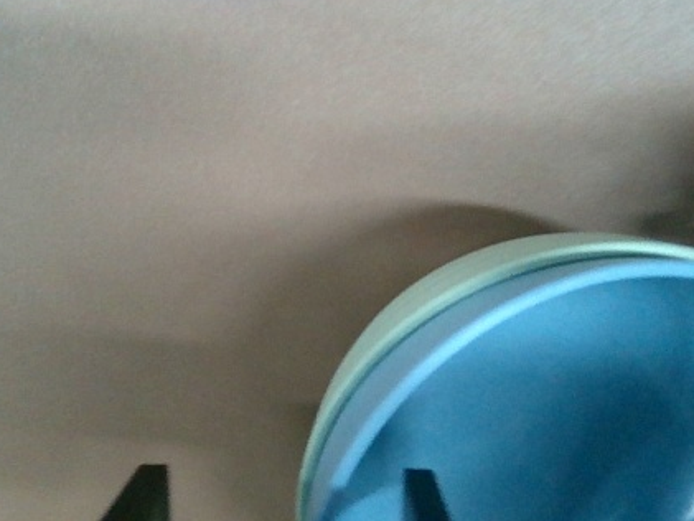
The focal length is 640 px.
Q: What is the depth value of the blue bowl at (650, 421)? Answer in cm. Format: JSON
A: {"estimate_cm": 19.2}
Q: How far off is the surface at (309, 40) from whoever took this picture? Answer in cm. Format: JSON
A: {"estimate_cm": 16.4}
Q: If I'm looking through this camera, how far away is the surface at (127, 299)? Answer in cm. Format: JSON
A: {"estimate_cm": 18.4}
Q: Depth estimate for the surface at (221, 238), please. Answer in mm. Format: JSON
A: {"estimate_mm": 180}
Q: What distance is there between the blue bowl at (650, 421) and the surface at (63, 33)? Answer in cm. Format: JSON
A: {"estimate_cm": 19.6}
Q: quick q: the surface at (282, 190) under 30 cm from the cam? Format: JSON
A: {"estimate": true}
